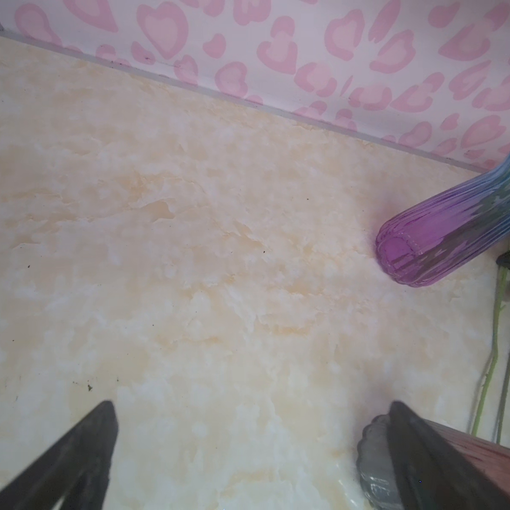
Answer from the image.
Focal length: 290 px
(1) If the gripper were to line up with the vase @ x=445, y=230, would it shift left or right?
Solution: Right for the vase @ x=445, y=230.
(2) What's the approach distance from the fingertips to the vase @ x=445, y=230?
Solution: Around 26.6 centimeters forward.
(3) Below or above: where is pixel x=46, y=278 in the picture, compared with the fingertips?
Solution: Pixel x=46, y=278 appears above the fingertips in the picture.
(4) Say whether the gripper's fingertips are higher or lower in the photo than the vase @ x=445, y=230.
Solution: The gripper's fingertips are lower in the photo.
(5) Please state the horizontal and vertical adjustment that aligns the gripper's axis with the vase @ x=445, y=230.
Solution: It's 24.9 centimeters right and 4.7 centimeters down in the gripper's frame.
